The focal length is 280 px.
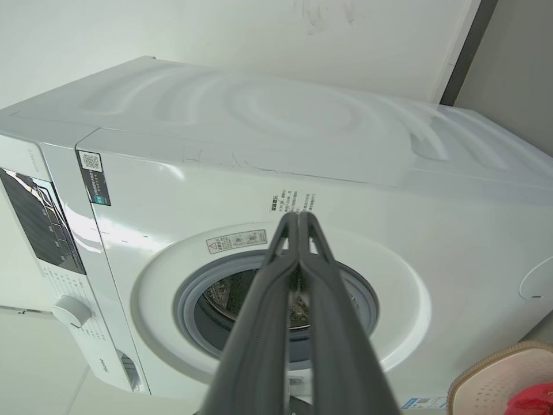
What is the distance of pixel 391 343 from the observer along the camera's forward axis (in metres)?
0.530

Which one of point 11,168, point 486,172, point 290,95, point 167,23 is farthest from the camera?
point 167,23

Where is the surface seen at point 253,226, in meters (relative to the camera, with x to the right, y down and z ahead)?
(-0.029, 0.024, 0.370)

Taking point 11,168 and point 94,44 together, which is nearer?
point 11,168

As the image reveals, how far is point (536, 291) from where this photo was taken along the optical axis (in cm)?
41.0

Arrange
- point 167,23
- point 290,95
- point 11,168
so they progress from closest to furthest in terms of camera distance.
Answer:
point 11,168 → point 290,95 → point 167,23

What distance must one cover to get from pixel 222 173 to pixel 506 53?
2.548 ft

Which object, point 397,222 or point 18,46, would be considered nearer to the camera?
point 397,222

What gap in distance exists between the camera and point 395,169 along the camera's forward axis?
0.347 meters

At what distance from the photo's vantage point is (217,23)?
2.520ft

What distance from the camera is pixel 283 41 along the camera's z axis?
0.787 meters

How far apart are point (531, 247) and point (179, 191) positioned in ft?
1.505

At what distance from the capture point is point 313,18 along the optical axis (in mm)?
747

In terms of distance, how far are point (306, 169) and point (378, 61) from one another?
2.197 feet

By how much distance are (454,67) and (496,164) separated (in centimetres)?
54.4

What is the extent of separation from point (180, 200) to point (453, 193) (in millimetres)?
313

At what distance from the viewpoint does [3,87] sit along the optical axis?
88.3 centimetres

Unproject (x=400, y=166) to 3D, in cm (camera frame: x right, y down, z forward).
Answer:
(16.1, -5.4, 35.9)

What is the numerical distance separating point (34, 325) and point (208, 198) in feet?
4.679

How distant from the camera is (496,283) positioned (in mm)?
399

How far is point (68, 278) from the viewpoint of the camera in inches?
17.15

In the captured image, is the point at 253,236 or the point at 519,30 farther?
the point at 519,30

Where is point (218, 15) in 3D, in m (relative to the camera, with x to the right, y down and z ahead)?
(-0.155, -0.511, 0.758)
